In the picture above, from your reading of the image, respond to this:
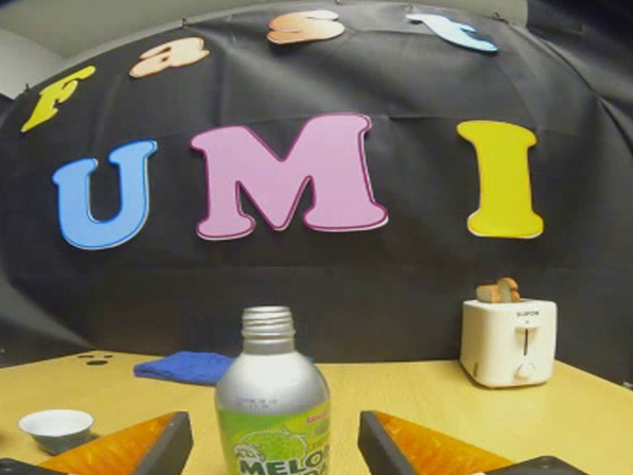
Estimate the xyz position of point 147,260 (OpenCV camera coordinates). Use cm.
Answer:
(-35.3, 4.0, 61.4)

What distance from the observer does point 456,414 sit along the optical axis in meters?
0.318

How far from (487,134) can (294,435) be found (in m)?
0.681

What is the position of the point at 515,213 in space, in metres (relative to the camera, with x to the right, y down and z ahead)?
(0.405, -0.086, 0.547)

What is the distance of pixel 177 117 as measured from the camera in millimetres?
614

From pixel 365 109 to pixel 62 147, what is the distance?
74.4 cm

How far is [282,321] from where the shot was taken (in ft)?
0.544

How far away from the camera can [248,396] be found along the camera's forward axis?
0.139 meters

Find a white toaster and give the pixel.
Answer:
(509, 341)

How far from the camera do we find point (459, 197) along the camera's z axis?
0.562 metres

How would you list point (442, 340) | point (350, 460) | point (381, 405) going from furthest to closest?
point (442, 340) → point (381, 405) → point (350, 460)

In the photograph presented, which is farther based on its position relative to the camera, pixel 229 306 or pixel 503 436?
pixel 229 306

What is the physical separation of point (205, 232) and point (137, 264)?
182mm

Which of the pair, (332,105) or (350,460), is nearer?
(350,460)

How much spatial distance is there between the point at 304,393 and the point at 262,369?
0.027 metres

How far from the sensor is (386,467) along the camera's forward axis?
0.279ft

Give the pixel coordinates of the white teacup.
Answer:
(55, 425)

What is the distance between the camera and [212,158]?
23.56 inches

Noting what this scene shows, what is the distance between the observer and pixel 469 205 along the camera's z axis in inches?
22.06
